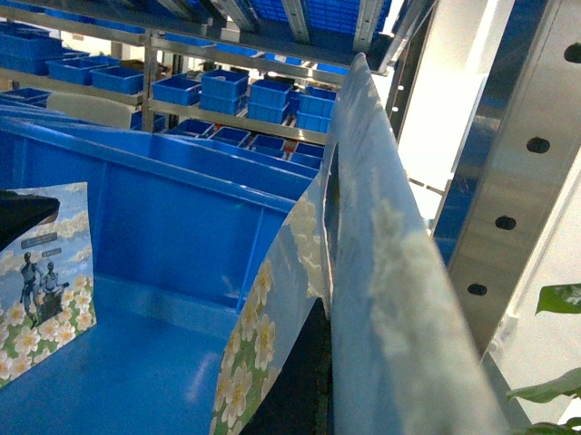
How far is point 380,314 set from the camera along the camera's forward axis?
65mm

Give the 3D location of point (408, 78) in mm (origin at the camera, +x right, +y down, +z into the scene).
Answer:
(254, -328, 811)

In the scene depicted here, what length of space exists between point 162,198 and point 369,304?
38.3 centimetres

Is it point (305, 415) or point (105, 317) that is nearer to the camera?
point (305, 415)

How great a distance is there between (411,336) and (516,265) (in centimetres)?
21.0

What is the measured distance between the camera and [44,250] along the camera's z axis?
0.30 metres

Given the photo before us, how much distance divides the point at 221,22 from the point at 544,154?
889mm

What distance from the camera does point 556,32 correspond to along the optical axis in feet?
0.61

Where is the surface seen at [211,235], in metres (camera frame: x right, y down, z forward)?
(-0.096, 0.012, 0.418)

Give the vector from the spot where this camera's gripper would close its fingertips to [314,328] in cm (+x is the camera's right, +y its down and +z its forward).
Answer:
(-0.4, 0.1, -1.8)

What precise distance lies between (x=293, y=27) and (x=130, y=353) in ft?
2.40

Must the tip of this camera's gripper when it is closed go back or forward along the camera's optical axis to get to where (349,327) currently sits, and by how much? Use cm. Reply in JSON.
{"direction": "back", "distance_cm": 2.2}

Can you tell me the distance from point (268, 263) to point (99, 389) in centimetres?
25.7

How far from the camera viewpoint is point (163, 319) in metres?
0.42

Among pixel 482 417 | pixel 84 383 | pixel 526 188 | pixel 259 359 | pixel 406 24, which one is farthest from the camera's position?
pixel 406 24

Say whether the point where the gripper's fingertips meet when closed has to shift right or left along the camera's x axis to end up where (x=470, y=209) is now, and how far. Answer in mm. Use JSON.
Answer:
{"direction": "right", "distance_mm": 99}

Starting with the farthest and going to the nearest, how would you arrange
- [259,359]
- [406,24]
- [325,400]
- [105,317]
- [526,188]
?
1. [406,24]
2. [105,317]
3. [526,188]
4. [259,359]
5. [325,400]

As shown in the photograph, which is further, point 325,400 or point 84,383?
point 84,383

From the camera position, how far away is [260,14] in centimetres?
83.6

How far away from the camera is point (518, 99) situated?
0.20m

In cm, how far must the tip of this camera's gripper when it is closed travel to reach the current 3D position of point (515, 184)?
16.9

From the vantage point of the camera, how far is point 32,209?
218 mm

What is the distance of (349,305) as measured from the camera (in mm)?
81

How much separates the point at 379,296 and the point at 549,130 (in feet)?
0.63

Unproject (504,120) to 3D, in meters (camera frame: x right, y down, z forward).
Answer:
(0.117, -0.058, 0.201)

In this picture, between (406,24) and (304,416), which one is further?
(406,24)

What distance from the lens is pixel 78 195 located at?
331 millimetres
